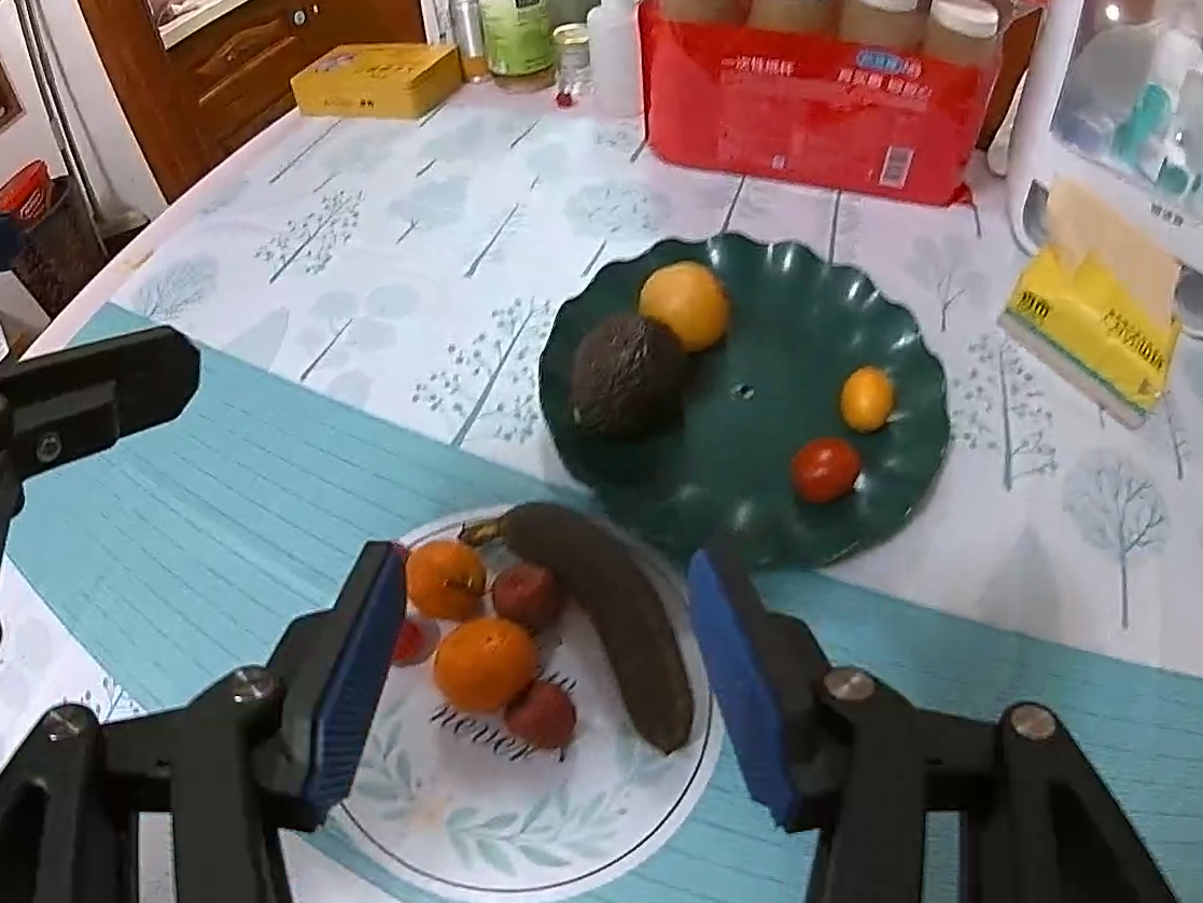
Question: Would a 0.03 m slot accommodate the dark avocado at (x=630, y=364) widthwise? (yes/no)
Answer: No.

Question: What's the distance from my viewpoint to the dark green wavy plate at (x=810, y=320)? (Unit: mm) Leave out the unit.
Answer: 403

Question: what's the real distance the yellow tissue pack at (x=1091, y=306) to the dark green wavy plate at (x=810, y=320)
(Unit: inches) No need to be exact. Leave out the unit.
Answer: 8

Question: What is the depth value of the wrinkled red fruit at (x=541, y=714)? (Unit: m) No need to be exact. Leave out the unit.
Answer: 0.25

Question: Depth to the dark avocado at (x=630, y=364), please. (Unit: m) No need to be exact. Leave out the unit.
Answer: 0.33

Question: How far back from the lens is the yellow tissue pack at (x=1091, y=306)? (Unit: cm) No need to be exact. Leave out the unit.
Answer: 32

